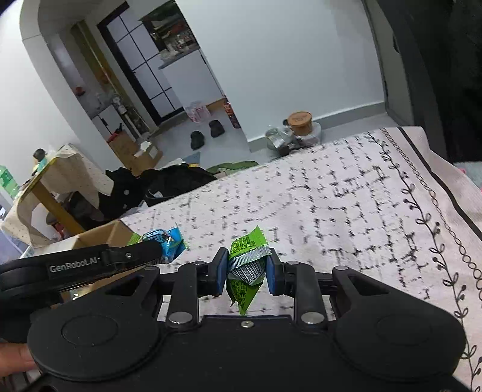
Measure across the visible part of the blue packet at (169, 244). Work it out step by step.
Actual size ~ 3.4 cm
Edge pixels: (155, 229), (179, 255)
Size in pixels = sqrt((179 - 155)**2 + (255 - 229)**2) = 35 px
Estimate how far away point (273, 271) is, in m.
0.101
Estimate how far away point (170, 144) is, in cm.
222.0
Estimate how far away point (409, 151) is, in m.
0.272
